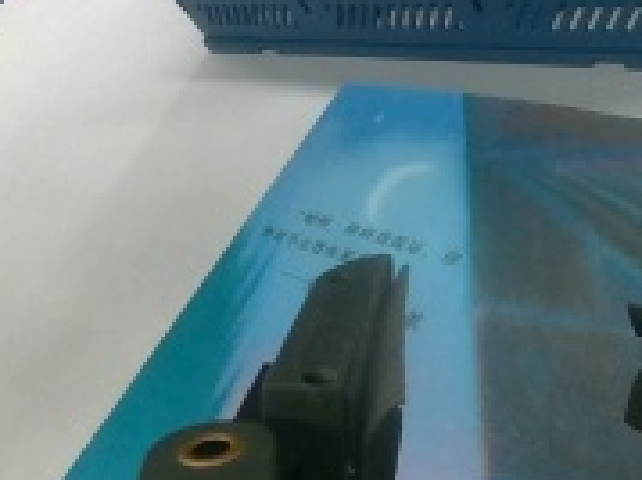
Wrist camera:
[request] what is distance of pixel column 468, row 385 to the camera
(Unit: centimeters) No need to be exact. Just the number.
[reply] 16
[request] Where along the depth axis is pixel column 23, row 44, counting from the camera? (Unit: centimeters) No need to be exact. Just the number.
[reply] 51
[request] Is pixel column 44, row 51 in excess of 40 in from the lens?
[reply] no
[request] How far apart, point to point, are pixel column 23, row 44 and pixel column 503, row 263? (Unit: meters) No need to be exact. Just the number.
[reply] 0.42
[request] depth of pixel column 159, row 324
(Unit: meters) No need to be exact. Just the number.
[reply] 0.29
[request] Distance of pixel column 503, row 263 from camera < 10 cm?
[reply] no
